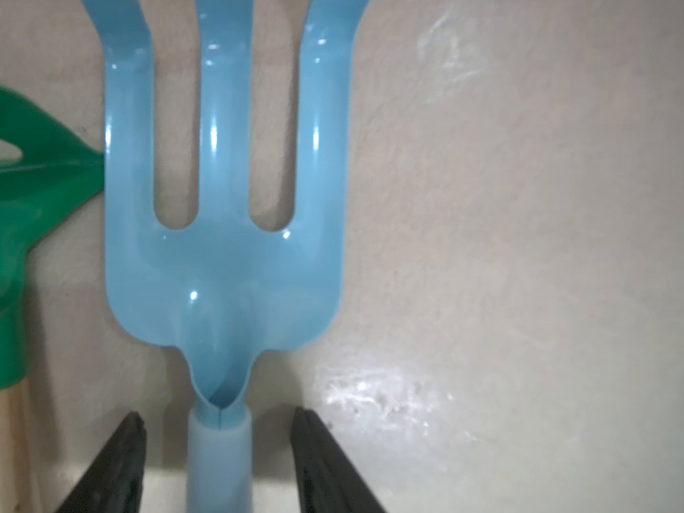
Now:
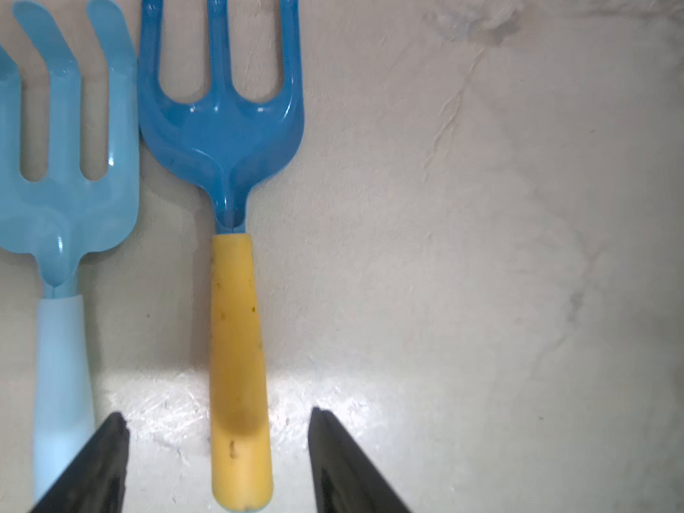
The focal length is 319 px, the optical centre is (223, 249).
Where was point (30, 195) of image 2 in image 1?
[171, 253]
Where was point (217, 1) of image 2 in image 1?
out of view
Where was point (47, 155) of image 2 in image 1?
[193, 186]
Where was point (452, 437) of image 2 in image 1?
out of view
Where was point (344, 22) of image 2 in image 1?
out of view
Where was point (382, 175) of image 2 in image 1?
out of view
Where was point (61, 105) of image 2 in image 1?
[222, 104]
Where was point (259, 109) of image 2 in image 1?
moved
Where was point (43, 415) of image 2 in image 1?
out of view
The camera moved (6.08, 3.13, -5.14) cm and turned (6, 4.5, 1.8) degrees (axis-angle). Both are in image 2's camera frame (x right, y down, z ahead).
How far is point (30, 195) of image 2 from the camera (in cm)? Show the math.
Match in image 1: (171, 253)
Lens distortion: small
With the camera's turn undone = (171, 253) rotated by (-6, -4.5, -1.8) degrees = (145, 289)
Parallax in x = 145 - 30 = 115 px
Pixels from centre = 145 - 223 = -78 px
Depth = (focal length · move right - pixels from centre · move ahead) / parallax = (319 · 6.08 - (-78) · (-5.14)) / 115 = (1939.52 - 400.92) / 115 = 1538.6 / 115 = 13.4 cm
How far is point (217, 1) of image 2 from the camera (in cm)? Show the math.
Match in image 1: out of view, so can't triangulate
Estimated depth ≈ 13.4 cm
